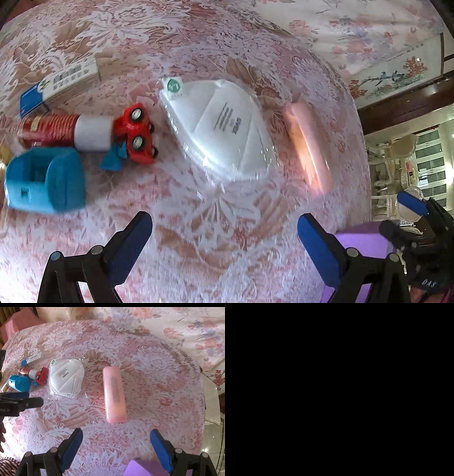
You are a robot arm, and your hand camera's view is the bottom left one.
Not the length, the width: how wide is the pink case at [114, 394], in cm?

4 centimetres

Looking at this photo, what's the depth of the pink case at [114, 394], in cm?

22 centimetres

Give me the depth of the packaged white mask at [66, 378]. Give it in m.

0.22 metres

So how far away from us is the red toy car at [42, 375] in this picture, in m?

0.22 metres

